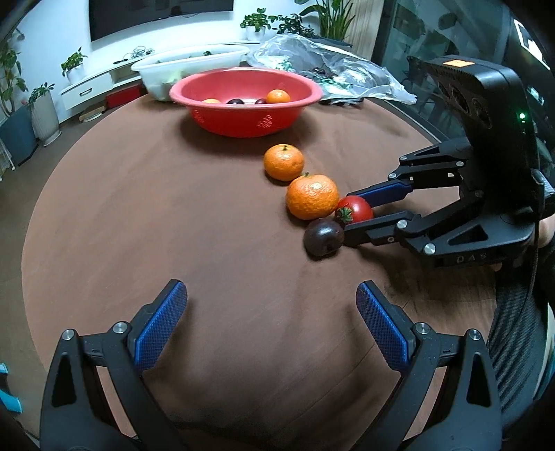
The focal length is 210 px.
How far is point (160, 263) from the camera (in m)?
0.140
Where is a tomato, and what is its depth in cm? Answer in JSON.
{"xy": [357, 207], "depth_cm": 15.4}
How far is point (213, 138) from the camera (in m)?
0.240
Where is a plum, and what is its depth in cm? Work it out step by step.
Pixel: (323, 237)
Edges: (303, 244), (343, 231)
Apparent size = √((343 − 303)² + (244 − 231)²) = 42 px
True size ≈ 3.1 cm
Distance from the camera = focal length × true size ÷ apparent size = 210 × 3.1 ÷ 42 = 15.5 cm
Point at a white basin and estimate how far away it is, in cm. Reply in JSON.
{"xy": [187, 66], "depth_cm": 24.5}
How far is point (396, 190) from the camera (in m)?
0.154
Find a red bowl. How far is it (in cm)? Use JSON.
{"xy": [242, 117], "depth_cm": 19.8}
